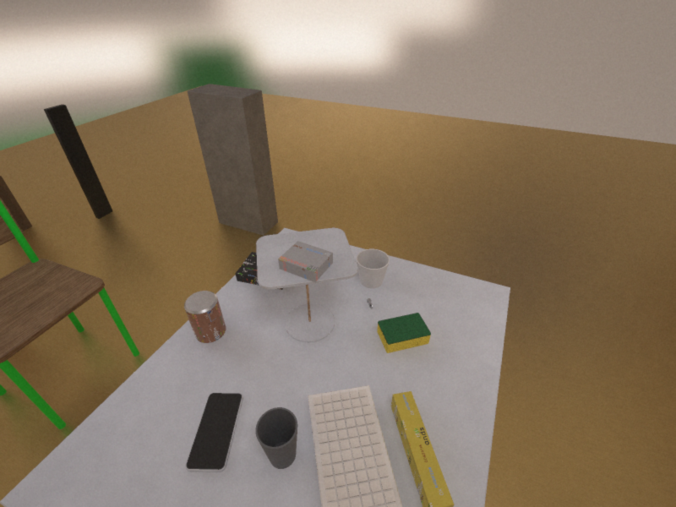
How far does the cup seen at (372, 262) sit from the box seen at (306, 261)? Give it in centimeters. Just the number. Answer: 36.6
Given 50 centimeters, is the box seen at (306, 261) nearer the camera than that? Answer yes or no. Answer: No
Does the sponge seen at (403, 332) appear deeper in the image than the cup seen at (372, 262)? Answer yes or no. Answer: No
